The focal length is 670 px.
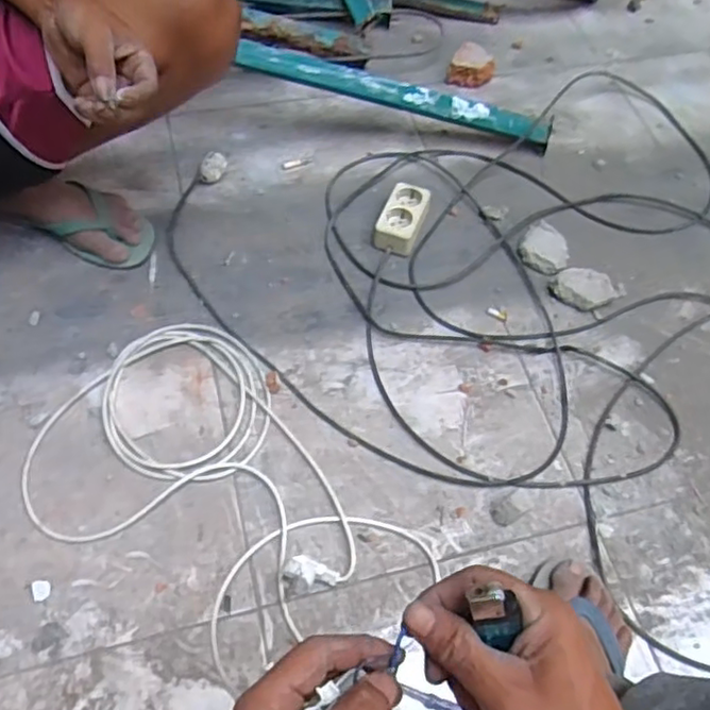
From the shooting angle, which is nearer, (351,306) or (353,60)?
(351,306)

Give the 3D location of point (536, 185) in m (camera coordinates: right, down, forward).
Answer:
(0.290, -0.272, 1.076)

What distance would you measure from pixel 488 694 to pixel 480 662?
0.044 ft

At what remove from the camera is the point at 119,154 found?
3.411ft

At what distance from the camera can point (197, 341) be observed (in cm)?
87.9

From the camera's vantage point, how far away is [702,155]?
114.0 cm

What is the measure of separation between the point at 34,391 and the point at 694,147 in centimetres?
110.7

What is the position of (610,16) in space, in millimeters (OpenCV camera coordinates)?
(518, -686, 1361)

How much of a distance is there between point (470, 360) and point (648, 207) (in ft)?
1.386

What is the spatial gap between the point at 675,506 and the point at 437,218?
516 millimetres

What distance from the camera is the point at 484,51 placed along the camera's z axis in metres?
1.182

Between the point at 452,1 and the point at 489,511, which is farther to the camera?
the point at 452,1

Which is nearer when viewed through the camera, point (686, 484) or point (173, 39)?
point (173, 39)

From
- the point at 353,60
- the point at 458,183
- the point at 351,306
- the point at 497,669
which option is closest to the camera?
the point at 497,669

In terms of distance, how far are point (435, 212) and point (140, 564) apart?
2.113 feet

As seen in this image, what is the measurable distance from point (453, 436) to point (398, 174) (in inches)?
17.49

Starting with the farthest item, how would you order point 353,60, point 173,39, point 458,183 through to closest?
point 353,60 > point 458,183 > point 173,39

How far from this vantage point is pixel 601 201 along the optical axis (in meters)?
1.054

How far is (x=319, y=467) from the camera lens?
803mm

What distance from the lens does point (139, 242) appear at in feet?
3.113

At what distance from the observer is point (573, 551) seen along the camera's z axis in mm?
770

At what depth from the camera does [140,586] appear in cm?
72.2

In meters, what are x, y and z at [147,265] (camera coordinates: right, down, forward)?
(-0.291, -0.126, 0.941)
